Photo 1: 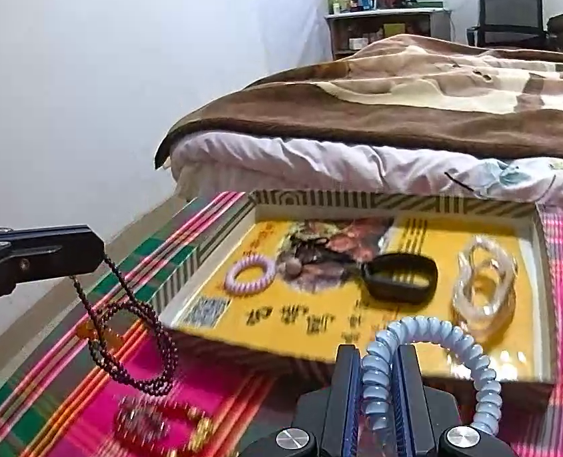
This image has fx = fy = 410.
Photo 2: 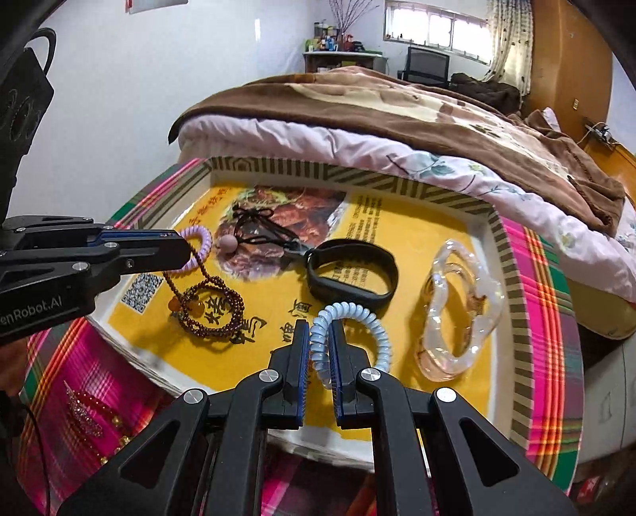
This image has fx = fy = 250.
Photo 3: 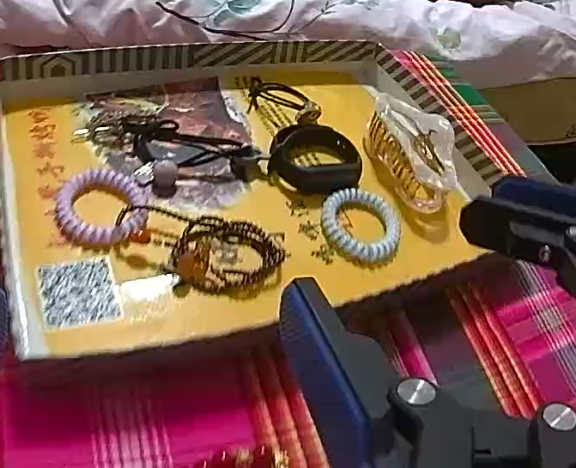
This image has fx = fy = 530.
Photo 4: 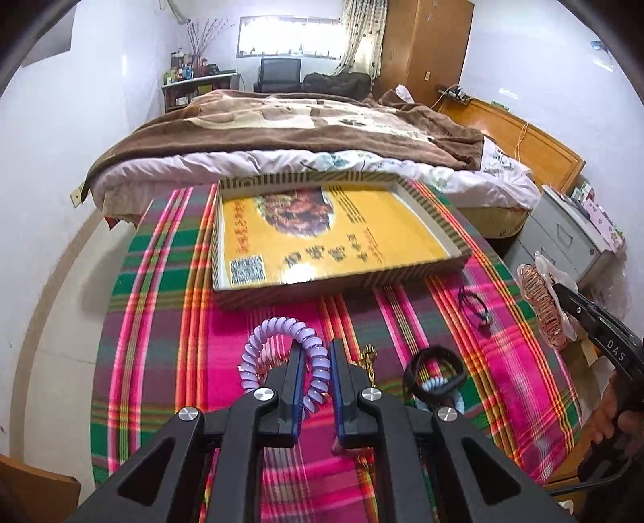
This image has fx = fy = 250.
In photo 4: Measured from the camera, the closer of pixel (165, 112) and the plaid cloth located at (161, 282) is the plaid cloth located at (161, 282).
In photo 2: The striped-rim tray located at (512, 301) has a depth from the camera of 135 mm.
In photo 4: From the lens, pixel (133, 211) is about 584 mm away.
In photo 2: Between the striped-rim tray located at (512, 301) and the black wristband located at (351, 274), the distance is 127 mm.
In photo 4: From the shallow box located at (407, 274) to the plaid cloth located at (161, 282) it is 290 mm.
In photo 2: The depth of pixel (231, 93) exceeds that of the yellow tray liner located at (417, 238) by 427 mm.
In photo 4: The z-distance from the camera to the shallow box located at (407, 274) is 276 mm.
